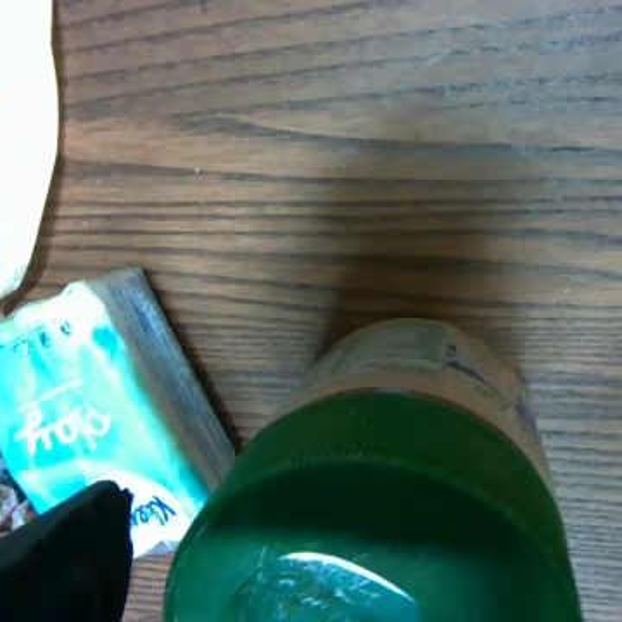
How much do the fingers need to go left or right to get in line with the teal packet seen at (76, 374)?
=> 0.083 metres to the left
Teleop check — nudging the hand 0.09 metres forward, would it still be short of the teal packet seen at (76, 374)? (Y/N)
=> N
